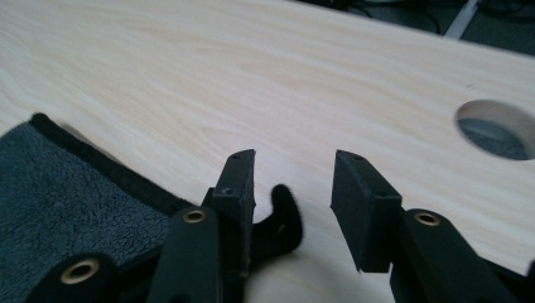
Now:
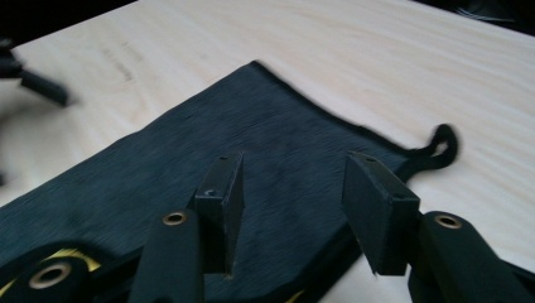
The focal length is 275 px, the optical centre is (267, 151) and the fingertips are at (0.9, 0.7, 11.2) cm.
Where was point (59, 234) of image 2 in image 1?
out of view
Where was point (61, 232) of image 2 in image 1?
out of view
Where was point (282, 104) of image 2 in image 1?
[69, 180]
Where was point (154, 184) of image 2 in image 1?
out of view
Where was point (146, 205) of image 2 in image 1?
out of view
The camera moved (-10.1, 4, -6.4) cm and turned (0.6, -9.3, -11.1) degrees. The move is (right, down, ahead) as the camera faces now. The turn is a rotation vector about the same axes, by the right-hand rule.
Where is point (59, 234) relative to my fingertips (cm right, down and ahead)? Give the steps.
In image 1: out of view, so can't triangulate
Depth ≈ 18.2 cm
Right of the camera = (x − centre x) × depth / focal length = (59 − 267) × 18.2 / 275 = -13.8 cm
Down from the camera = (y − centre y) × depth / focal length = (234 − 151) × 18.2 / 275 = 5.5 cm
Offset = (right, down, depth) − fingertips = (-13.8, 5.5, 18.2) − (0.9, 0.7, 11.2) = (-14.7, 4.8, 7.0) cm
Between the fingers? no
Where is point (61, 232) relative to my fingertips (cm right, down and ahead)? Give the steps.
In image 1: out of view, so can't triangulate
Depth ≈ 18.2 cm
Right of the camera ≈ -13.8 cm
Down from the camera ≈ 5.5 cm
Offset = (right, down, depth) − fingertips = (-13.8, 5.5, 18.2) − (0.9, 0.7, 11.2) = (-14.7, 4.8, 7.0) cm
Between the fingers? no
